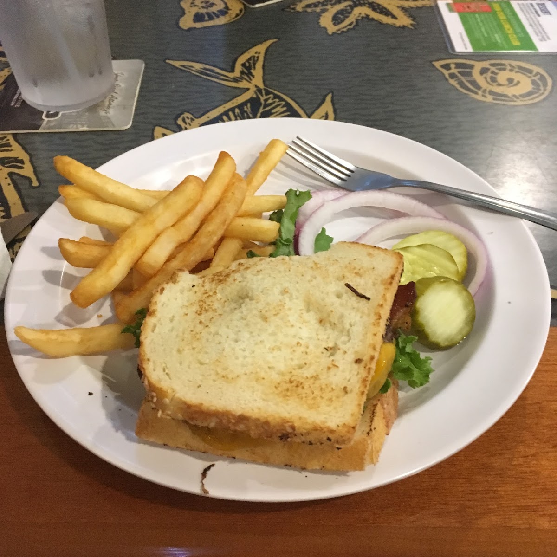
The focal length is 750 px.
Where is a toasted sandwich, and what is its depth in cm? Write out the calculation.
Pixel: (275, 358)
Opposite edges: (145, 387), (384, 333)
Span in the image = sqrt((384 - 145)^2 + (387 - 333)^2) = 245 px
Physical span ≈ 12.3 cm
Distance from the camera = focal length * physical span / span in the image = 750 * 12.3 / 245 = 37.7 cm
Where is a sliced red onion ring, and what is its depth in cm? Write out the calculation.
Pixel: (357, 201)
Opposite edges: (301, 227), (428, 205)
Span in the image = sqrt((428 - 301)^2 + (227 - 205)^2) = 129 px
Physical span ≈ 8.2 cm
Distance from the camera = focal length * physical span / span in the image = 750 * 8.2 / 129 = 47.7 cm
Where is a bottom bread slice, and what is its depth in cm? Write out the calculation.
Pixel: (273, 448)
Opposite edges: (135, 432), (382, 441)
Span in the image = sqrt((382 - 135)^2 + (441 - 432)^2) = 247 px
Physical span ≈ 11.9 cm
Distance from the camera = focal length * physical span / span in the image = 750 * 11.9 / 247 = 36.1 cm
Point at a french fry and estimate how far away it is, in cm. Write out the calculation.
Pixel: (189, 249)
Opposite edges: (121, 319), (245, 181)
Span in the image = sqrt((245 - 121)^2 + (319 - 181)^2) = 186 px
Physical span ≈ 10.4 cm
Distance from the camera = focal length * physical span / span in the image = 750 * 10.4 / 186 = 41.9 cm
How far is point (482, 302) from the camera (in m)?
0.43
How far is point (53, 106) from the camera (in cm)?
57.7
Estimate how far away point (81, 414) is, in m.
0.37
